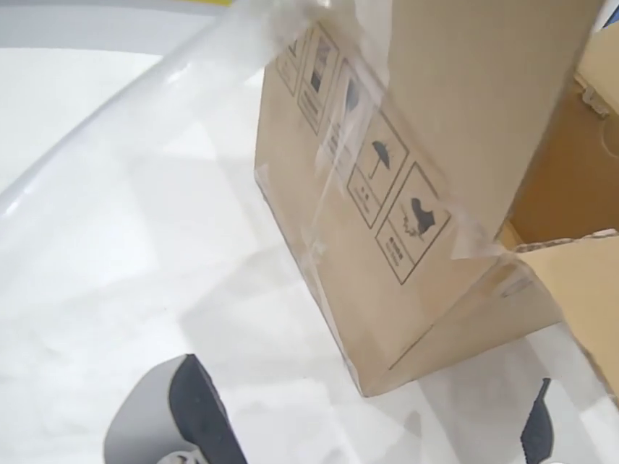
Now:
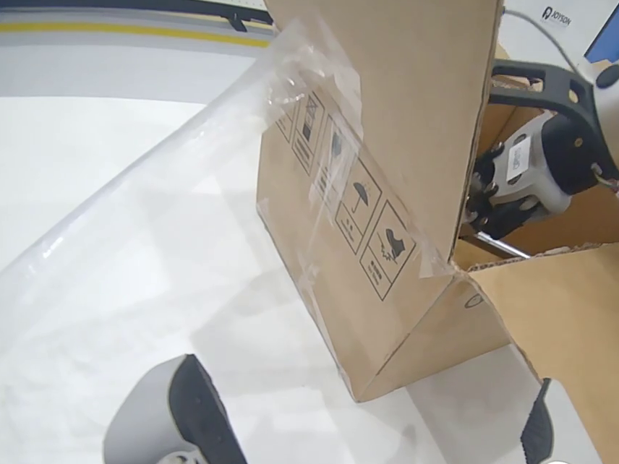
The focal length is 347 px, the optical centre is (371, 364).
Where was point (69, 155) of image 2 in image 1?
[45, 111]
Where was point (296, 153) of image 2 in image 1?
[302, 108]
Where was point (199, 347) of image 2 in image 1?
[190, 335]
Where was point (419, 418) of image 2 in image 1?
[431, 414]
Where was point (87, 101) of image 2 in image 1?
[68, 53]
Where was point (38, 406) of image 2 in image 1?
[5, 398]
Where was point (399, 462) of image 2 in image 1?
[409, 463]
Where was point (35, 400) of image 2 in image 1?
[1, 391]
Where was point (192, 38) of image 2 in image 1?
out of view
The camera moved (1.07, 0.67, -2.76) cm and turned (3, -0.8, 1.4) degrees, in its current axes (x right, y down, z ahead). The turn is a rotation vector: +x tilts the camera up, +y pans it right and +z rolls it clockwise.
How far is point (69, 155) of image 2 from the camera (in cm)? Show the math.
Match in image 1: (45, 111)
Lens distortion: too large to triangulate
Depth: about 30.7 cm
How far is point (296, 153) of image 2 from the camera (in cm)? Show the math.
Match in image 1: (302, 108)
Lens distortion: too large to triangulate
Depth: about 24.5 cm
